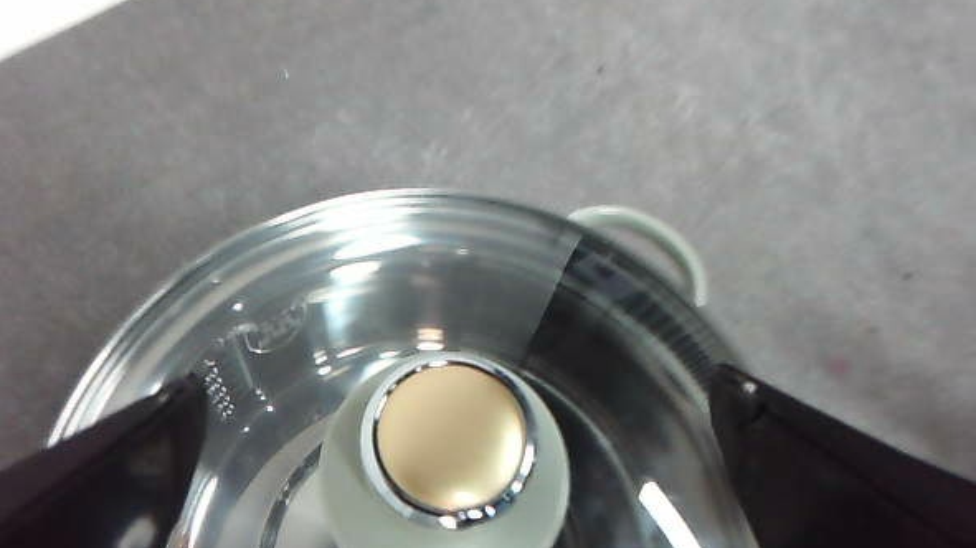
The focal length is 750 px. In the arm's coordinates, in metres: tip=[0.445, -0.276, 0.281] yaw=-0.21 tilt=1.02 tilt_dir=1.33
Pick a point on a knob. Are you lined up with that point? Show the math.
Knob: pixel (448, 479)
Going straight down, the gripper lands at: (448, 518)
Error right in the picture: about 0.000 m
Error up in the picture: about 0.009 m
Picture right, in the arm's axes = (cos(yaw), sin(yaw)) = (cos(-0.21), sin(-0.21)) = (0.978, -0.208)
Picture up, in the arm's axes = (-sin(yaw), cos(yaw)) = (0.208, 0.978)
Move = error right * picture right + error up * picture up = 0.000 * (0.978, -0.208) + 0.009 * (0.208, 0.978) = (0.002, 0.009) m
Target = tip + move = (0.445, -0.276) + (0.002, 0.009) = (0.447, -0.267) m
Distance to move = sqrt(0.002^2 + 0.009^2) = 0.009 m
Lined up (within 0.02 m)? 0.009 < 0.02, so yes
